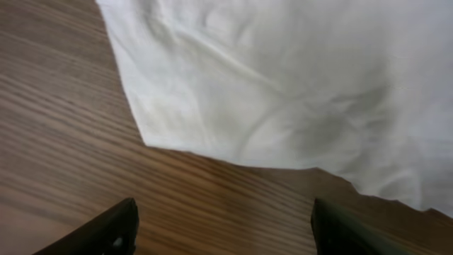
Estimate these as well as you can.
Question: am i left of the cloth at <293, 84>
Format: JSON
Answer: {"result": true}

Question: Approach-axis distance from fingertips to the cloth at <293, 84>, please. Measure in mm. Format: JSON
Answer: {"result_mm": 72}

